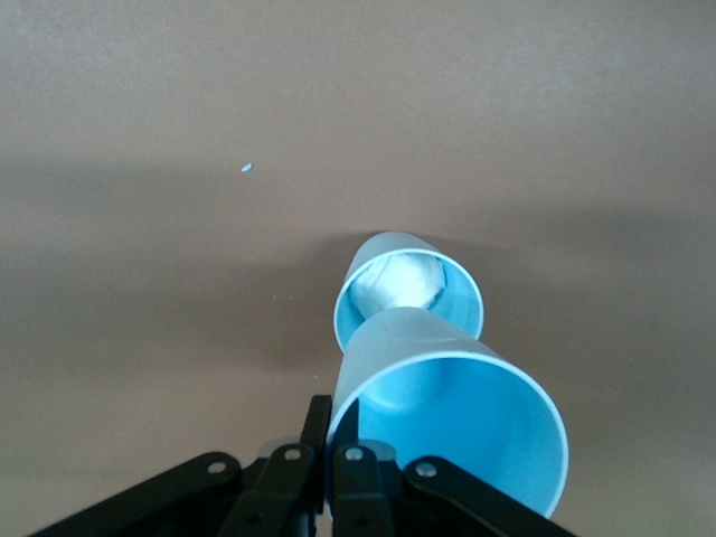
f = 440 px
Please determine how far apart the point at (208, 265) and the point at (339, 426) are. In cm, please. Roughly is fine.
19 cm
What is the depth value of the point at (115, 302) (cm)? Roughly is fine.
30 cm from the camera.
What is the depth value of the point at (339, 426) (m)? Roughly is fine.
Looks like 0.13 m.
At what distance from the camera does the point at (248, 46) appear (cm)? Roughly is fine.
Its depth is about 25 cm.
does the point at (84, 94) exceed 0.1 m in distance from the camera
yep
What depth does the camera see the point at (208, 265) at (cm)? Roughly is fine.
29 cm.
